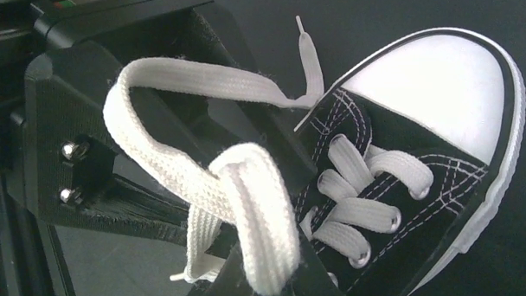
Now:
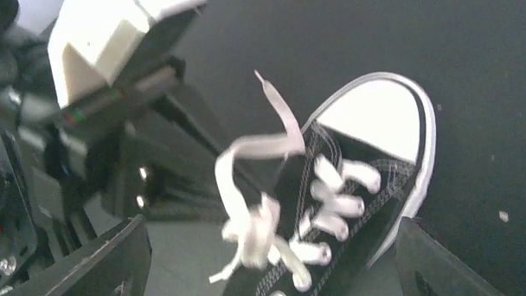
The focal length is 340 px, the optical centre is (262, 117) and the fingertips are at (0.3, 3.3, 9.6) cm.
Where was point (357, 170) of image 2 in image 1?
[396, 165]
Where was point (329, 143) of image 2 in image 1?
[357, 120]
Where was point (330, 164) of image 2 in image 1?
[353, 151]
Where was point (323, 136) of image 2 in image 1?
[349, 109]
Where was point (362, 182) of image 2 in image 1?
[403, 181]
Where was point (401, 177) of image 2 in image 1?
[465, 182]
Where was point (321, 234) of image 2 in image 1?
[326, 251]
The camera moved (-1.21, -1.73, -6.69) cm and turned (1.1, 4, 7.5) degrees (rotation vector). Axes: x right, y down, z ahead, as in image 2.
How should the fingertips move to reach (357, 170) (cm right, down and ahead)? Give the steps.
Match in image 1: (396, 165)
Lens distortion: small
Corrected for the turn = (396, 165) rotated by (-1.1, -4, -7.5) degrees = (375, 154)
Shift in x = 375 - 357 = 18 px
Pixels from centre = 375 - 262 = 113 px
Depth = (focal length × move right - pixels from centre × move ahead) / shift = (340 × (-1.21) - 113 × (-6.69)) / 18 = (-411.4 - (-755.97)) / 18 = 344.57 / 18 = 19.1 cm
Right of the camera = (x - centre x) × depth / focal length = (357 - 262) × 19.1 / 340 = 5.3 cm
Down from the camera = (y - centre y) × depth / focal length = (170 - 117) × 19.1 / 340 = 3.0 cm
Offset = (right, down, depth) - fingertips = (5.3, 3.0, 19.1) - (0.3, 3.3, 9.6) = (5.0, -0.3, 9.5) cm
Would the fingertips close on that exact spot? no
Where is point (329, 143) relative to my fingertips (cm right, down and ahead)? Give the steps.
Match in image 1: (357, 120)
Lens distortion: small
Corrected for the turn = (357, 120) rotated by (-1.1, -4, -7.5) degrees = (332, 116)
Shift in y = 116 - 143 = -27 px
Pixels from centre = 116 - 117 = -1 px
Depth = (focal length × move down - pixels from centre × move ahead) / shift = (340 × (-1.73) - (-1) × (-6.69)) / (-27) = (-588.2 - 6.69) / (-27) = -594.89 / (-27) = 22.0 cm
Right of the camera = (x - centre x) × depth / focal length = (329 - 262) × 22.0 / 340 = 4.3 cm
Down from the camera = (y - centre y) × depth / focal length = (143 - 117) × 22.0 / 340 = 1.7 cm
Offset = (right, down, depth) - fingertips = (4.3, 1.7, 22.0) - (0.3, 3.3, 9.6) = (4.0, -1.6, 12.4) cm
Would the fingertips close on that exact spot? no
